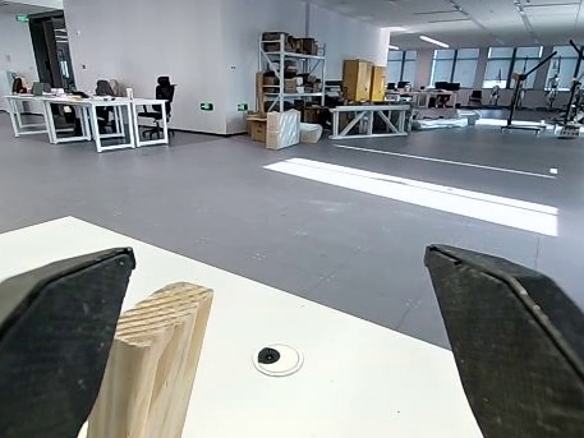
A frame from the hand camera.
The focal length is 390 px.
Q1. Which of pixel (74, 227) and pixel (88, 299) is at the front, depth-wise? Tell me briefly.
A1. Closer: pixel (88, 299)

Q2. Depth to pixel (513, 326), please. Tell me briefly.
A2. Its depth is about 6.7cm.

Q3. Distance of pixel (252, 340) from the lens? Tell me briefly.
A3. It's roughly 48.0cm from the lens.

Q4. How far from the camera would you say pixel (473, 400) is? Tell me briefly.
A4. Maybe 8.0cm.

Q5. Depth to pixel (361, 354), please. Tell me briefly.
A5. Maybe 46.2cm.

Q6. Compute the depth of pixel (527, 328) in camera coordinates. Tell me briefly.
A6. Looks like 6.4cm.

